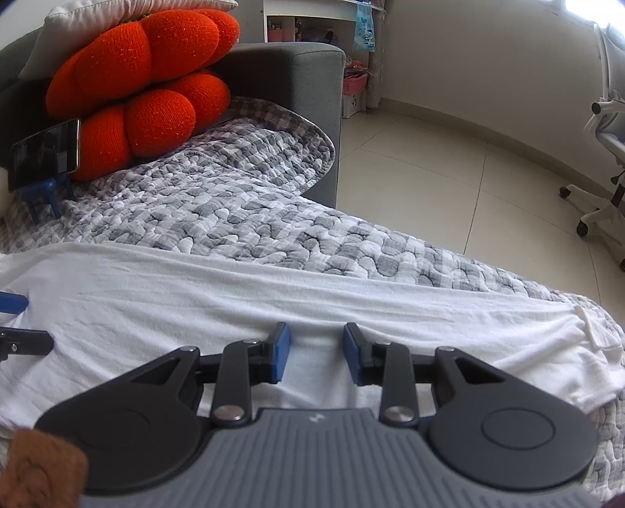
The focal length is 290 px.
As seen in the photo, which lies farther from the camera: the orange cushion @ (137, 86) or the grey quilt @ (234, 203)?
the orange cushion
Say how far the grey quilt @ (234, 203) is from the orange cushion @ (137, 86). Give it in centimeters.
28.8 cm
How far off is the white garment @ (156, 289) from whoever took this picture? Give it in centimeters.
18.5 cm
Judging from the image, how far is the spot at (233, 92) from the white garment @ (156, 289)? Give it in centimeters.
47.6 cm
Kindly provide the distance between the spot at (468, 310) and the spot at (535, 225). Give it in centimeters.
109.8 cm
